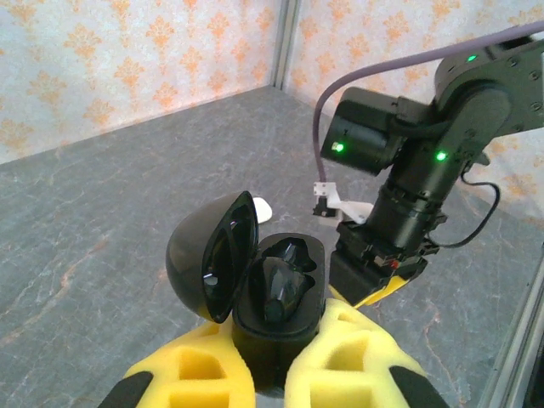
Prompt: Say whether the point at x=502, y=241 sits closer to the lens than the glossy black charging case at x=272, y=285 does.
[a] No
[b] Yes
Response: a

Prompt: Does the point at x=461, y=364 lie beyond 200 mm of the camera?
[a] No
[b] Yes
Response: b

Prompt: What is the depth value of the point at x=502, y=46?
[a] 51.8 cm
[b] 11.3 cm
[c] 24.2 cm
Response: c

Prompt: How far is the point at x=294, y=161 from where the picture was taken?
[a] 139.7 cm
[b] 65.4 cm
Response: b

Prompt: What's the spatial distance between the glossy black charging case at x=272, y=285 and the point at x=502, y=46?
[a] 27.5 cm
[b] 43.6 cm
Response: a

